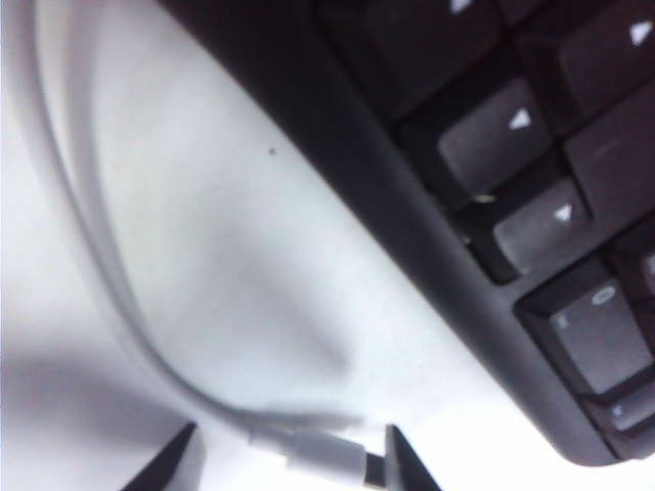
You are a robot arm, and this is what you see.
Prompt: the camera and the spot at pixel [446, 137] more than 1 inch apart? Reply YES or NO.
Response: YES

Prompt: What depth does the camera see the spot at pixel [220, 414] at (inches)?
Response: 3.9

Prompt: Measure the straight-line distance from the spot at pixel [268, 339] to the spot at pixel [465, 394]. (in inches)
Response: 2.2

